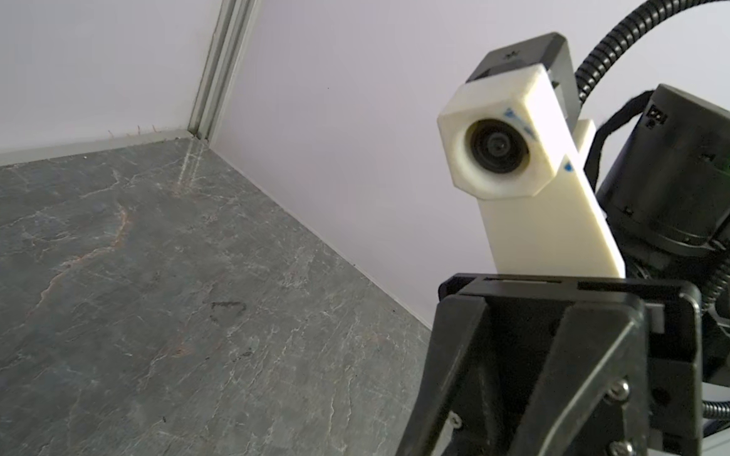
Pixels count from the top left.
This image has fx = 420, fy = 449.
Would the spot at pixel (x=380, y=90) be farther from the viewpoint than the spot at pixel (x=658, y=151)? yes
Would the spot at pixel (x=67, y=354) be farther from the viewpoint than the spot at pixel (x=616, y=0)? no
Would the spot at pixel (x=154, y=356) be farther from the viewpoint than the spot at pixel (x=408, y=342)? no
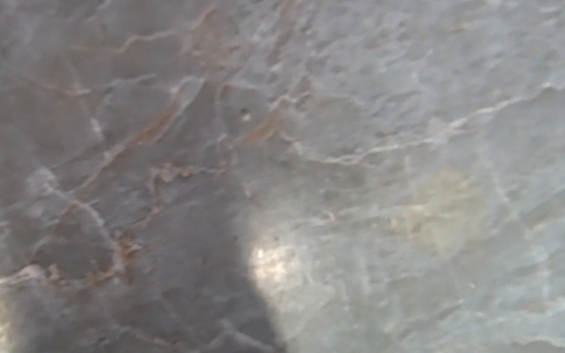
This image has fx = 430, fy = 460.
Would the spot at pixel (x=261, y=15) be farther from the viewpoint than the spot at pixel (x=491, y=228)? no
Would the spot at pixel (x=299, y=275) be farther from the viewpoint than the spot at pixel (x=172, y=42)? yes
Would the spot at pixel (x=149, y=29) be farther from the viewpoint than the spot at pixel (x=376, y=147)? no
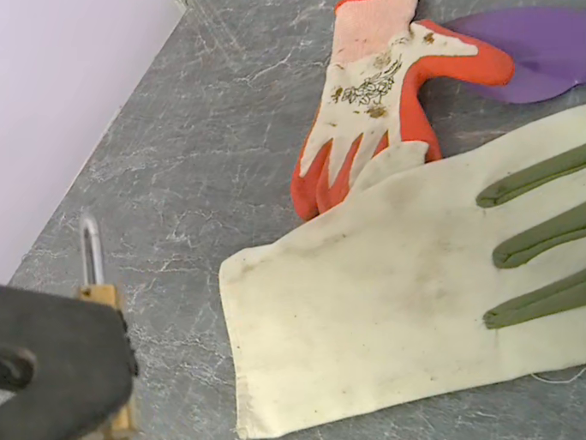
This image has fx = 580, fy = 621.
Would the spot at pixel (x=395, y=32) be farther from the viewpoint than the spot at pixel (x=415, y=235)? yes
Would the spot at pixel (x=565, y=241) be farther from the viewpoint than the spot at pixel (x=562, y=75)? no
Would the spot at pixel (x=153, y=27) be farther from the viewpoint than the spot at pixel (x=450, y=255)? yes
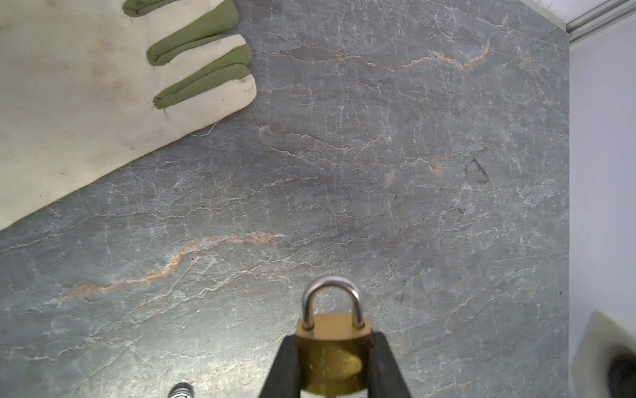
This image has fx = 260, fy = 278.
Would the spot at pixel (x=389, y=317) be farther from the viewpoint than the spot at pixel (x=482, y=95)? no
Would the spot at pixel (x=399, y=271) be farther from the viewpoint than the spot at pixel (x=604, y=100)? no
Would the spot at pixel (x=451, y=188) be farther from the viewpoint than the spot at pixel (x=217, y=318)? yes
